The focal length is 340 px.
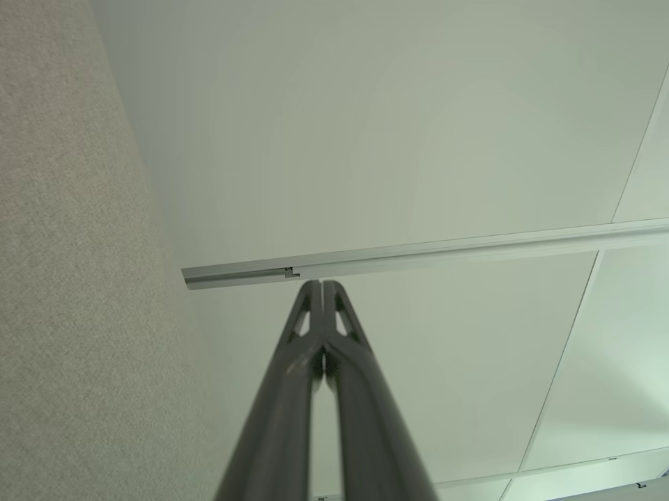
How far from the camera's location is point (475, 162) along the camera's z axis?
55.7 cm

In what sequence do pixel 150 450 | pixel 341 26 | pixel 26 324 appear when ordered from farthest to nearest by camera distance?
pixel 341 26
pixel 150 450
pixel 26 324

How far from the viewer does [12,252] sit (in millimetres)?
173

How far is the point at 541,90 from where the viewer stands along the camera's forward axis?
0.506 m

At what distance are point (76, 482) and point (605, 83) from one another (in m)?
0.750

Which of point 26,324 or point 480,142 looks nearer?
point 26,324

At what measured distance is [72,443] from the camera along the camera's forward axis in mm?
203

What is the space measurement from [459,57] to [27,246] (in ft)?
1.770

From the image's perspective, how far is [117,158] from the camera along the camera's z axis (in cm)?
28.6

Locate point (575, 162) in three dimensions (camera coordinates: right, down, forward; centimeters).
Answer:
(39.7, -14.5, 56.1)

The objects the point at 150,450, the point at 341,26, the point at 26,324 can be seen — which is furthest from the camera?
the point at 341,26

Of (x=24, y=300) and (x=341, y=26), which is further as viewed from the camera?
(x=341, y=26)

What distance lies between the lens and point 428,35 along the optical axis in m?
0.473

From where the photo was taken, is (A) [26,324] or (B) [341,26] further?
(B) [341,26]

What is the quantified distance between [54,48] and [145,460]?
0.323m

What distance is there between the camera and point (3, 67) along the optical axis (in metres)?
0.175

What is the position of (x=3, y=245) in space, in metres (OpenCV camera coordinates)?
(-0.170, -0.002, 0.168)

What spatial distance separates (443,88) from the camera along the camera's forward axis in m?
0.505

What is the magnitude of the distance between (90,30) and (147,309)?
0.242 m

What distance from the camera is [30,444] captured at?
6.79 inches

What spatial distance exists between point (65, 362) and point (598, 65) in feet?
2.319

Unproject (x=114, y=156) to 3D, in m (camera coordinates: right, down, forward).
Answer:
(-0.186, -0.080, 0.282)

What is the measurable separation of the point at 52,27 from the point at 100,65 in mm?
59
